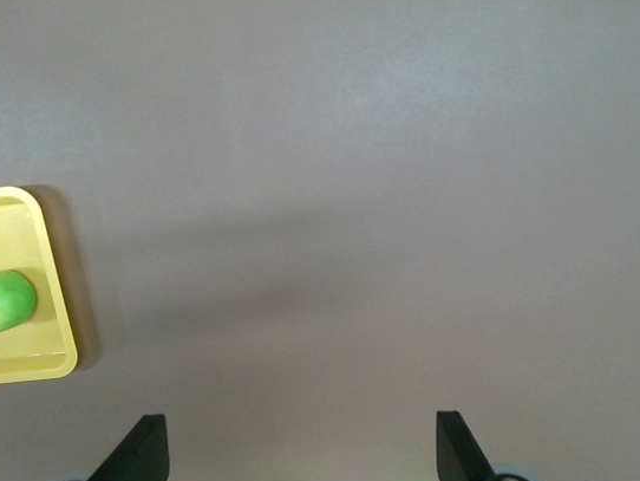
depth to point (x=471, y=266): 24 inches.
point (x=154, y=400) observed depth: 26 inches.
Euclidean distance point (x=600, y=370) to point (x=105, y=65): 30 inches.
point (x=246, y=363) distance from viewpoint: 25 inches.
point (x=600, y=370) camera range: 25 inches.
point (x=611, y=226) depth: 23 inches.
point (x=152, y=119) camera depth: 23 inches.
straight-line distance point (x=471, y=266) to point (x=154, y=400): 19 inches.
